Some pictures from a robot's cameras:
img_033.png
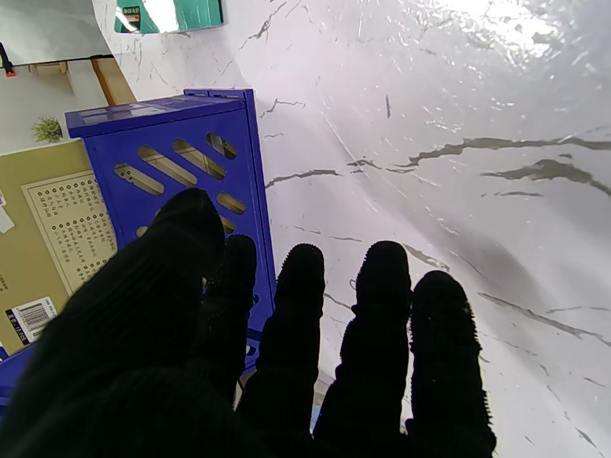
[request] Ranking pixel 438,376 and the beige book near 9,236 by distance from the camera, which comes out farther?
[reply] the beige book near 9,236
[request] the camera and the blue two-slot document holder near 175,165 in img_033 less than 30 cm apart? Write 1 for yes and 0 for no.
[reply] 1
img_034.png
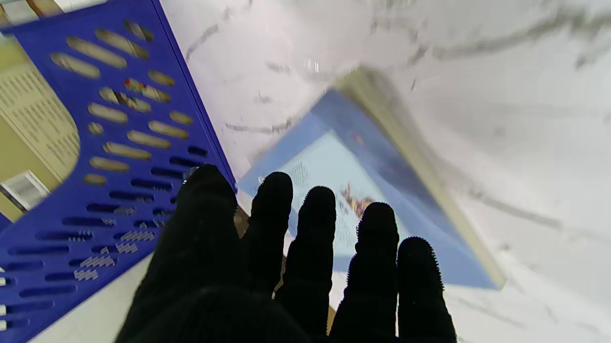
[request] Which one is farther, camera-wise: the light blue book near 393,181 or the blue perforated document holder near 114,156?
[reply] the blue perforated document holder
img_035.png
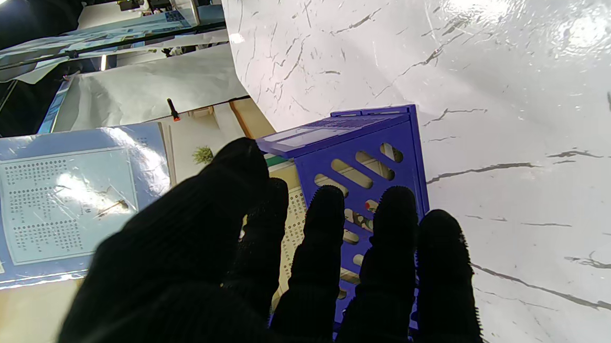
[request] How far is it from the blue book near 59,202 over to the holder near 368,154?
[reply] ~30.1 cm
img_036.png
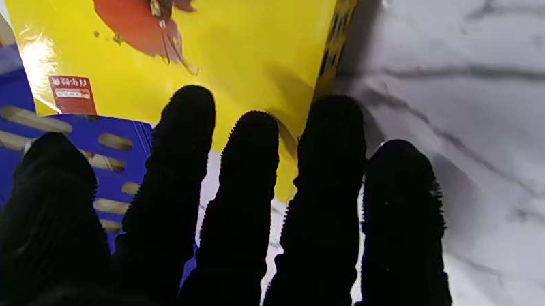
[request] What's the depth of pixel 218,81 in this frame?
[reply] ~12.5 cm
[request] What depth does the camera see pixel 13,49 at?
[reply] ~28.4 cm
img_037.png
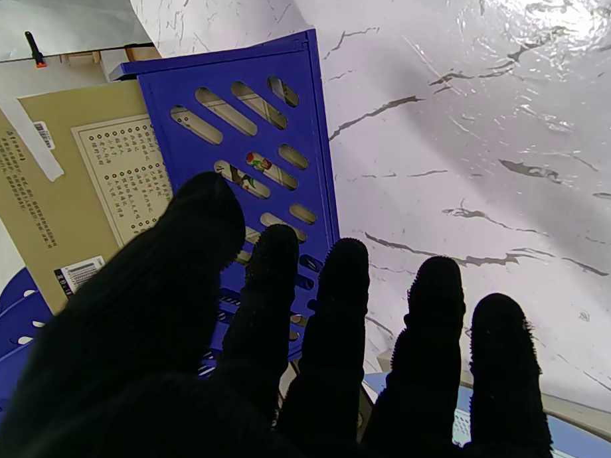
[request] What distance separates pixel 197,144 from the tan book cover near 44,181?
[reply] ~8.9 cm
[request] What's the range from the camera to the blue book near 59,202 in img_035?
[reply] ~27.6 cm
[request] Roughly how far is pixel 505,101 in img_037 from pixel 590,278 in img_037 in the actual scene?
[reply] ~8.0 cm
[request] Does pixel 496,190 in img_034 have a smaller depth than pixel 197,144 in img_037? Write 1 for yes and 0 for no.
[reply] 1
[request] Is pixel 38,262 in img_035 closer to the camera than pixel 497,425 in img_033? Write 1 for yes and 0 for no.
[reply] 0
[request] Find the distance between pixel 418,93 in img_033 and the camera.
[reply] ~14.4 cm
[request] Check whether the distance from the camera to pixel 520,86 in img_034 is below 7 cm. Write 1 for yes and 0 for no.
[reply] 0
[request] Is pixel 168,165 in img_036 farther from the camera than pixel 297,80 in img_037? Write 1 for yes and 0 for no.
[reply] 0
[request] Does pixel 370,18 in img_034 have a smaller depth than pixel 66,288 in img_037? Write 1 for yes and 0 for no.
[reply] 1
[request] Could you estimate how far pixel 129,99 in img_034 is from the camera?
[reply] ~27.9 cm
